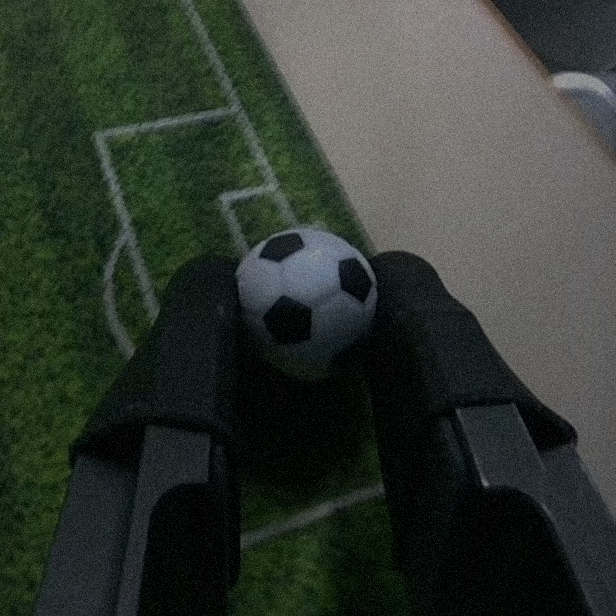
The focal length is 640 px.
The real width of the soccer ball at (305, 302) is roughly 20 millimetres.
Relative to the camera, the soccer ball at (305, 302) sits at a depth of 83 millimetres.
